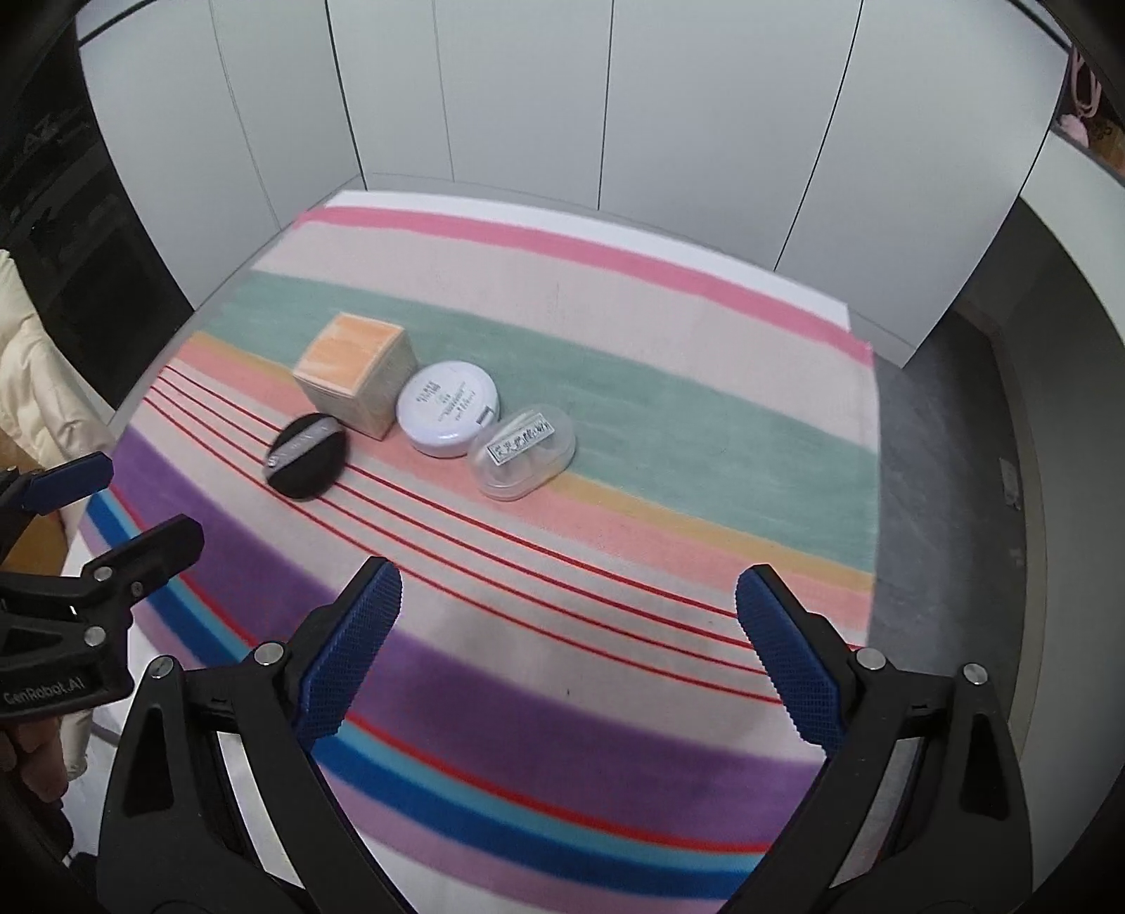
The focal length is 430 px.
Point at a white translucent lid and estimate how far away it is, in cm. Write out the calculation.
Position in the image: (525, 448)
Opposite edges: (475, 479), (571, 424)
Span in the image = sqrt((571 - 475)**2 + (479 - 424)**2) = 111 px
Actual span ~ 5.9 cm
Distance from the camera = focal length * actual span / span in the image = 430 * 5.9 / 111 = 22.9 cm
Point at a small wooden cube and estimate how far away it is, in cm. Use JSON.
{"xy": [353, 372], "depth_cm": 20.1}
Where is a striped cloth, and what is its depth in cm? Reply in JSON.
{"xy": [568, 728], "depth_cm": 16.3}
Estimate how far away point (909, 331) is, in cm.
79.7
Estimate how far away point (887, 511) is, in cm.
70.9
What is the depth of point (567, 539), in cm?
20.9
